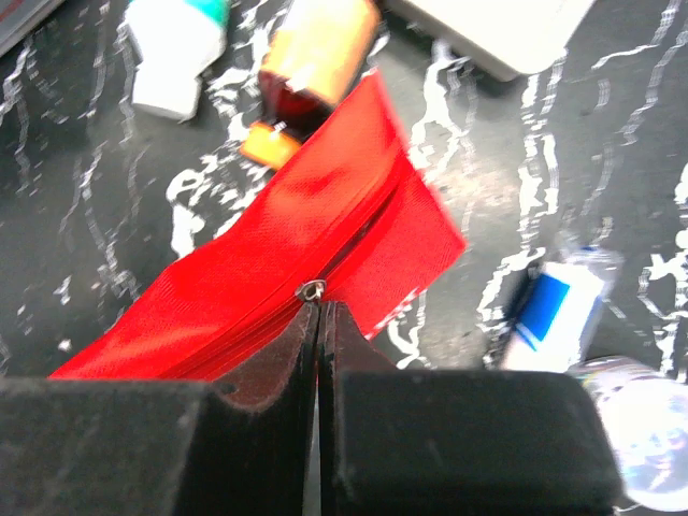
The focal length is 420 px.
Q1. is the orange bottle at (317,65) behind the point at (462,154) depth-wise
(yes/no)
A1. no

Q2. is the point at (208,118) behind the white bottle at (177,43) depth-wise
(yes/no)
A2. yes

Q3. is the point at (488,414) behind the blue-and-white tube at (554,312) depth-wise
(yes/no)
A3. no

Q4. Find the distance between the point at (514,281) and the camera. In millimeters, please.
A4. Approximately 241 millimeters.

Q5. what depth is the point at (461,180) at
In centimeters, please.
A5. Close to 23.7 centimeters.

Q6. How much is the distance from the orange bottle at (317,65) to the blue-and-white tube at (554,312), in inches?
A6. I get 6.6 inches.

